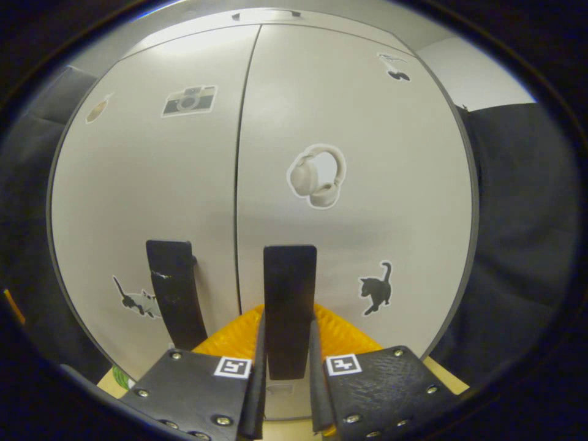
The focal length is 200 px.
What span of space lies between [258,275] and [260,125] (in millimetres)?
124

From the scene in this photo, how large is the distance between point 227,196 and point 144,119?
0.401ft

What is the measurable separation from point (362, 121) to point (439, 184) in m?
0.101

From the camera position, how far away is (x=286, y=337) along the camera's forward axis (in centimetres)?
10.7

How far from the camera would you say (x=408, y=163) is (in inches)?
5.68

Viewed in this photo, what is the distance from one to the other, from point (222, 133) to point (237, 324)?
149 mm

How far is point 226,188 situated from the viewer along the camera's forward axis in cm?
12.7

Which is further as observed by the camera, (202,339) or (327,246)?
(327,246)

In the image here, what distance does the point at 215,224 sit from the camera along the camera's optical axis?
0.416 feet

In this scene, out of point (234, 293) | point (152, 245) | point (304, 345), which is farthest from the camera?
point (234, 293)

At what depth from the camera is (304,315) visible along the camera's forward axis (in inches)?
4.25

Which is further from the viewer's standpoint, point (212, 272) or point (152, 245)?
point (212, 272)

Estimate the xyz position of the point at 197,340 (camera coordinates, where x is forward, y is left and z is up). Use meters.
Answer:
(0.093, 0.061, -0.088)

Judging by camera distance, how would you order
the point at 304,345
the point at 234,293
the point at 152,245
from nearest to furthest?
1. the point at 152,245
2. the point at 304,345
3. the point at 234,293

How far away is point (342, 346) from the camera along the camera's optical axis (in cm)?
7.9

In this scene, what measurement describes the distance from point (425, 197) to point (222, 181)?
6.66 inches

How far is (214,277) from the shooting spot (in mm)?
128

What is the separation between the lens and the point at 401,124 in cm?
14.3

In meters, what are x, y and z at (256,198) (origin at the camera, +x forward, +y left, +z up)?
(0.130, 0.025, 0.017)

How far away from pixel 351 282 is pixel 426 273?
0.084 m

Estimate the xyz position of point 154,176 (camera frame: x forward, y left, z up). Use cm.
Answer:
(11.9, 10.6, 3.9)

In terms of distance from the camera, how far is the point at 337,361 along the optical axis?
6.1 centimetres

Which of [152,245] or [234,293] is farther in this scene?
[234,293]
